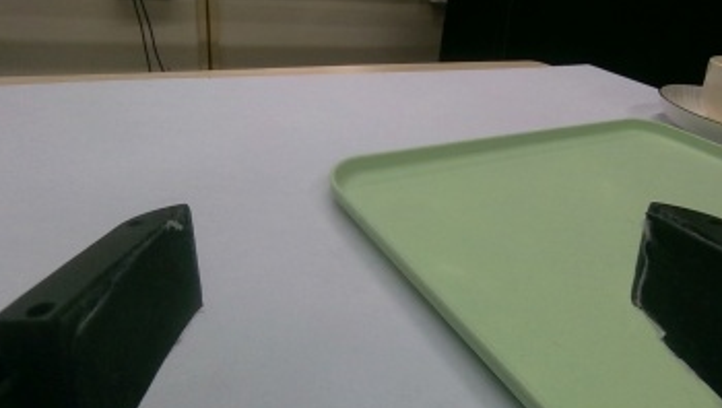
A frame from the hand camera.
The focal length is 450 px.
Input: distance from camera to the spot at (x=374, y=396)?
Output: ~15.8 centimetres
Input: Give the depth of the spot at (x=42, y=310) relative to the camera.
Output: ~5.7 centimetres
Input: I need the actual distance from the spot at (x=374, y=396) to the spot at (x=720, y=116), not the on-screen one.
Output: ~48.8 centimetres
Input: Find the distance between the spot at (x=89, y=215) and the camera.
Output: ~22.8 centimetres
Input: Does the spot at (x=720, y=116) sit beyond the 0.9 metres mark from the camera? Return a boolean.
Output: false
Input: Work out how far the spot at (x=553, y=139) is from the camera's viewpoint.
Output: ~38.1 centimetres
